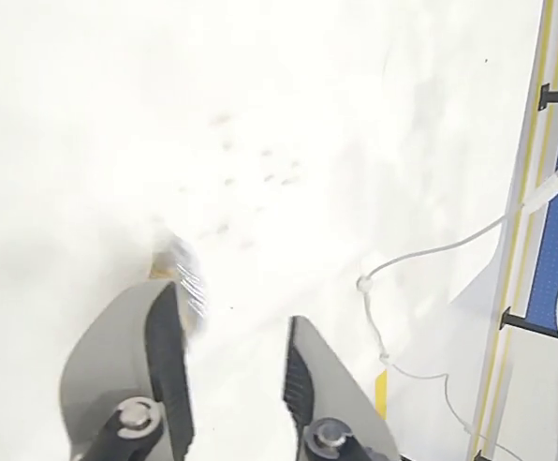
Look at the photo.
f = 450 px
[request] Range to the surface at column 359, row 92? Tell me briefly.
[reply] It's roughly 0.327 metres from the lens.
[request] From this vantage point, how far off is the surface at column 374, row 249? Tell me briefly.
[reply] About 0.396 metres from the camera.
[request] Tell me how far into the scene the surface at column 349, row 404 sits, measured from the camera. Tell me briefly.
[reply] About 0.099 metres.
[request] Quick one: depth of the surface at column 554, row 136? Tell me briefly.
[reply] Roughly 2.592 metres from the viewpoint.
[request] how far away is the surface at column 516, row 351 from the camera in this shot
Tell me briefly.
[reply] Estimated at 3.060 metres.
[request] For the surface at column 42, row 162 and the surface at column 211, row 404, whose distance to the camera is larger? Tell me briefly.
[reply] The surface at column 211, row 404, by depth.
